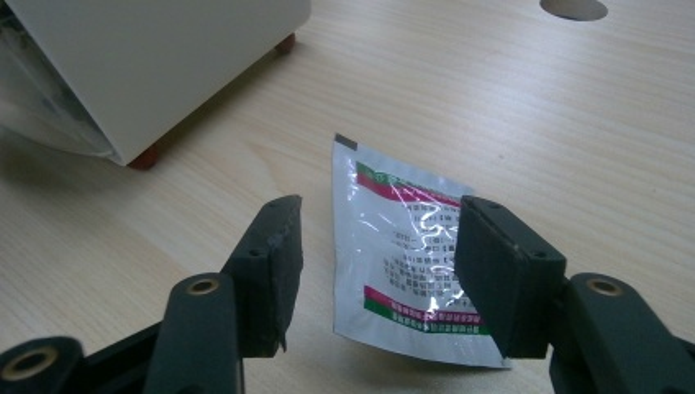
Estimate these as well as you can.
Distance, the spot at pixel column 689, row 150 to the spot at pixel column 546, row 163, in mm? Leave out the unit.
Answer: 76
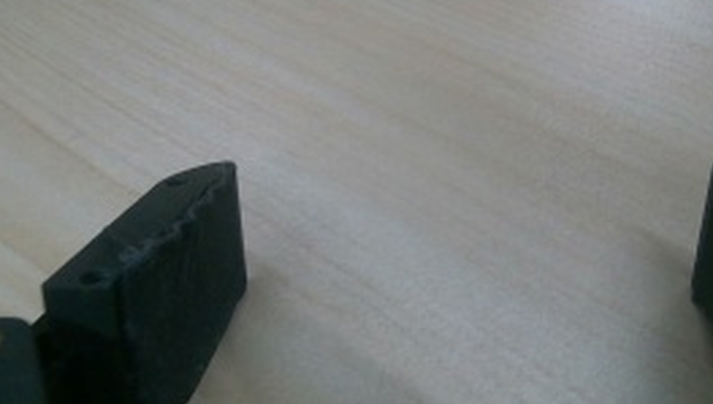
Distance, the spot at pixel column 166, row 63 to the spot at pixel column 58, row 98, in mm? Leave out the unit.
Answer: 24
